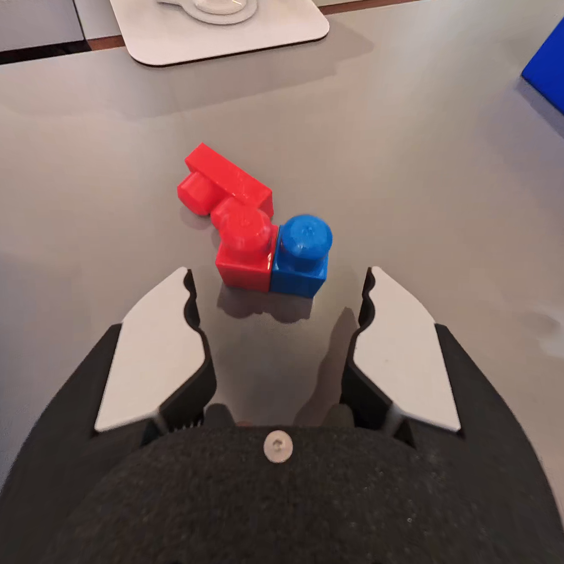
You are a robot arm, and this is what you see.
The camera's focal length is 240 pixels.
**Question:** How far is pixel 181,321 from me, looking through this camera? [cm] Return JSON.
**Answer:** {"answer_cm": 8.6}

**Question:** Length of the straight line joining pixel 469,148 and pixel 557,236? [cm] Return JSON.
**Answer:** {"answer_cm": 10.9}

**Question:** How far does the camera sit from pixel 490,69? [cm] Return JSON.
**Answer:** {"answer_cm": 27.7}

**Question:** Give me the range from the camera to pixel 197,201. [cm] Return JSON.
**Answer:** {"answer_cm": 16.1}

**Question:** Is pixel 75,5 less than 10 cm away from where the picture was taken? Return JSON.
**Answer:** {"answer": false}

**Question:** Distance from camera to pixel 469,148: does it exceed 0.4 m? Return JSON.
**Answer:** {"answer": false}

